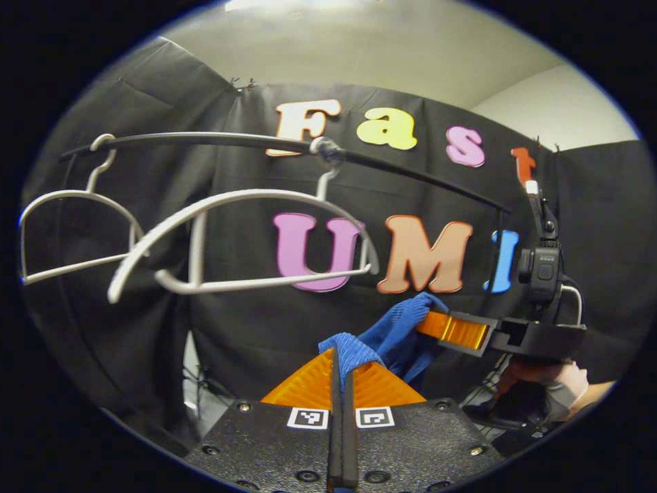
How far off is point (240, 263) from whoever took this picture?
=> About 78.0 cm.
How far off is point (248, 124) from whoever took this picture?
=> About 76.1 cm.
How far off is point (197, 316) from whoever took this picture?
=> About 79.5 cm.
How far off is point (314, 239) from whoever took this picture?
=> About 74.9 cm.
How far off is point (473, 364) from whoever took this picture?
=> About 62.5 cm.
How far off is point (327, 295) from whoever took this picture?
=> About 73.1 cm.
